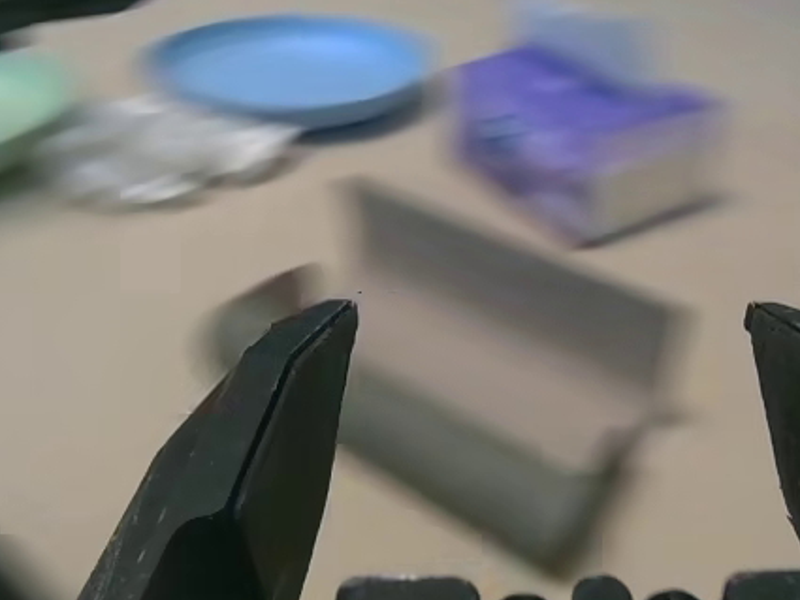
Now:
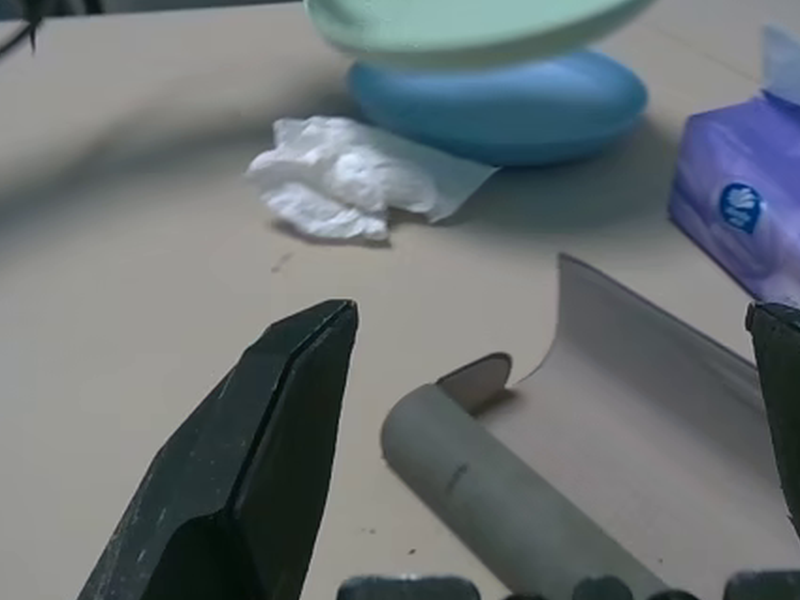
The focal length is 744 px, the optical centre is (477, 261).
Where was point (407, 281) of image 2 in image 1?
[228, 227]
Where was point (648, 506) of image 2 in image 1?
[448, 364]
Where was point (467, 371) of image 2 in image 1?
[286, 278]
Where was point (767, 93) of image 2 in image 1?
[522, 41]
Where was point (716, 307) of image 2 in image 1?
[499, 219]
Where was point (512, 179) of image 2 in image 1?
[318, 138]
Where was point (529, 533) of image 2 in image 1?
hidden
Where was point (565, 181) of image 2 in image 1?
[366, 135]
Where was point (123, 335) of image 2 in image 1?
out of view
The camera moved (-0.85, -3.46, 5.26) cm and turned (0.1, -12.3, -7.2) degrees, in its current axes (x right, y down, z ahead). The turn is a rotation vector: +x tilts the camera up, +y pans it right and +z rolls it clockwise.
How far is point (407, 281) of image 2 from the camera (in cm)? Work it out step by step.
In image 1: (228, 227)
Lens distortion: small
Corrected for the turn = (228, 227) rotated by (-0.1, 12.3, 7.2) degrees = (401, 210)
Shift in y = 210 - 281 = -71 px
Pixels from centre = 210 - 261 = -51 px
Depth = (focal length * move down - pixels from centre * move ahead) / shift = (744 * (-3.46) - (-51) * 5.26) / (-71) = (-2574.24 - (-268.26)) / (-71) = -2305.98 / (-71) = 32.5 cm
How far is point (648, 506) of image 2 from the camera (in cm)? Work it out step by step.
In image 1: (448, 364)
Lens distortion: small
Corrected for the turn = (448, 364) rotated by (-0.1, 12.3, 7.2) degrees = (596, 372)
Shift in y = 372 - 506 = -134 px
Pixels from centre = 372 - 261 = 111 px
Depth = (focal length * move down - pixels from centre * move ahead) / shift = (744 * (-3.46) - 111 * 5.26) / (-134) = (-2574.24 - 583.86) / (-134) = -3158.1 / (-134) = 23.6 cm
